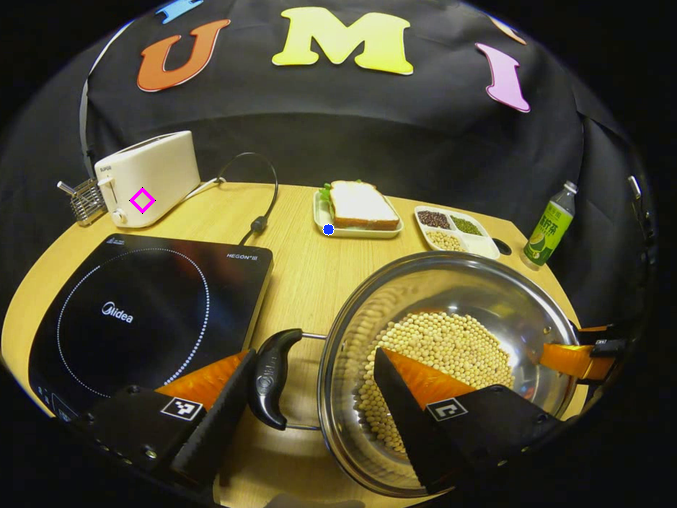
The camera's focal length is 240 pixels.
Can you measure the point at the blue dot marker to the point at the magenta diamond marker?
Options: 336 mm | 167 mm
336 mm
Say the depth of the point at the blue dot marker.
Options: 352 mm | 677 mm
352 mm
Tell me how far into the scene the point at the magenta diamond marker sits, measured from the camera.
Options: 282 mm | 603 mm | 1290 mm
282 mm
